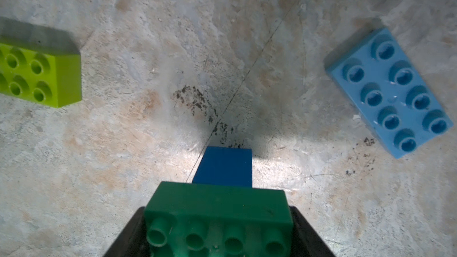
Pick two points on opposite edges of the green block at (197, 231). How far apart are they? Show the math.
Actual size ≈ 5.7 cm
Edge pixels: (147, 228), (290, 238)
Size in pixels = sqrt((290 - 147)^2 + (238 - 228)^2) = 143 px
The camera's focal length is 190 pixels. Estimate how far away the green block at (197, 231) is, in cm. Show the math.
Distance from the camera = focal length * actual size / size in pixels = 190 * 5.7 / 143 = 7.6 cm
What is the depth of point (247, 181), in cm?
10.5
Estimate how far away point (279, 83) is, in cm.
12.0
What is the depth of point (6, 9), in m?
0.13
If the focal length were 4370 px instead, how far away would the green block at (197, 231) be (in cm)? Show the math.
Distance from the camera = focal length * actual size / size in pixels = 4370 * 5.7 / 143 = 174.2 cm
